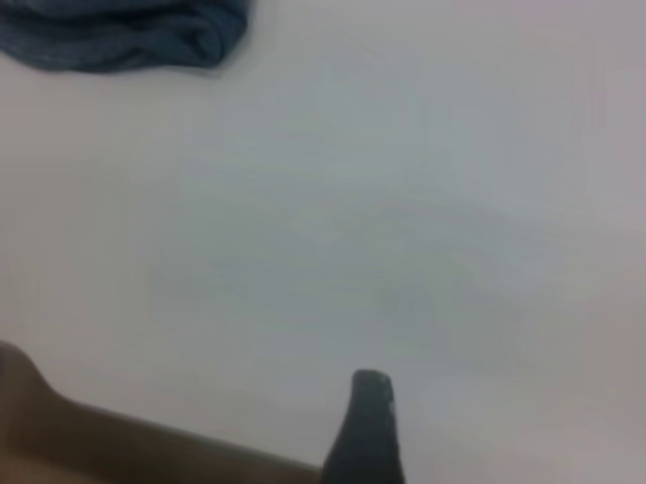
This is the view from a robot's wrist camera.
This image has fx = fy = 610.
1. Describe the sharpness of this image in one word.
Blurry
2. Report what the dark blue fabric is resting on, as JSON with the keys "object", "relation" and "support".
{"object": "dark blue fabric", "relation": "on", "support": "pale flat surface"}
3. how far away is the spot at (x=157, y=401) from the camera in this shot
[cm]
40.0 cm
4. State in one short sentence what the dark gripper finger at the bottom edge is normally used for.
It is used to grasp and hold objects.
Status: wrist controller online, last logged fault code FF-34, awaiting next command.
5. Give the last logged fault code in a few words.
Fault code FF-34
